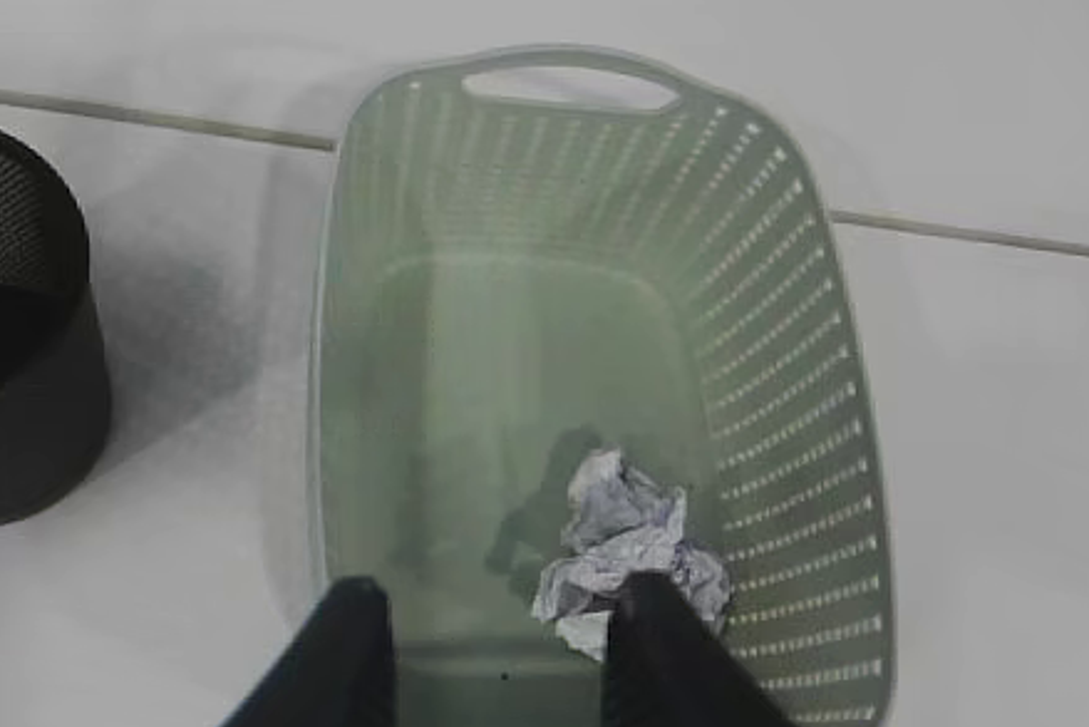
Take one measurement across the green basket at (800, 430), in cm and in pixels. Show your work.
Actual span ≈ 17.2 cm
Opposite edges: (313, 461), (863, 384)
Span in the image = √((863 - 313)² + (461 - 384)²) = 555 px
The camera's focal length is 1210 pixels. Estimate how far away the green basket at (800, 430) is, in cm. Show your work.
Depth = focal length · actual span / span in the image = 1210 · 17.2 / 555 = 37.5 cm
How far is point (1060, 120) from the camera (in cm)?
52.7
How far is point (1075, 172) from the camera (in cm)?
51.8
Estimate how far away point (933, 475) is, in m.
0.449
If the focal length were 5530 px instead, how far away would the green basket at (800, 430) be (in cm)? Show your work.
Depth = focal length · actual span / span in the image = 5530 · 17.2 / 555 = 171.4 cm
